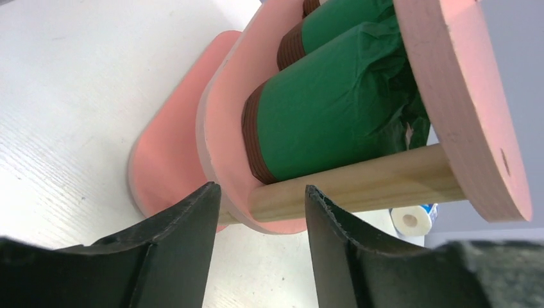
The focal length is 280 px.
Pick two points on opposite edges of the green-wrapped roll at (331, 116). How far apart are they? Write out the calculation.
True span ~ 8.4 cm
Edge pixels: (314, 51), (345, 165)
Span in pixels = sqrt((345 - 314)**2 + (165 - 51)**2) = 118 px
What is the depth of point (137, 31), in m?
0.406
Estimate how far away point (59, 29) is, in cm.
33.6
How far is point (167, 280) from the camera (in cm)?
7.9
